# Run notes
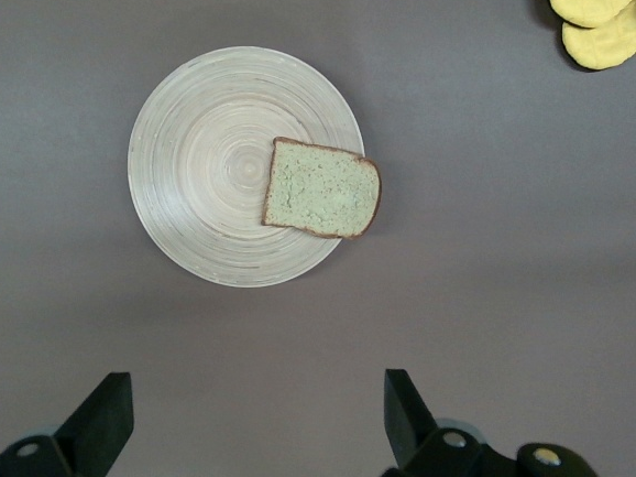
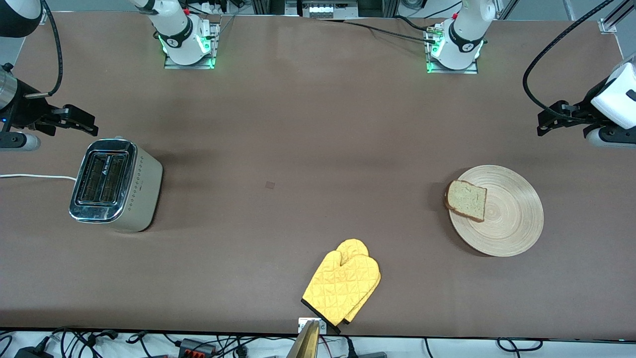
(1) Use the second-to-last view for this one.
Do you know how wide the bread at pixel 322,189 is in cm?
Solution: 14 centimetres.
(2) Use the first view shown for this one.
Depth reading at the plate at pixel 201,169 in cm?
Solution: 57 centimetres.
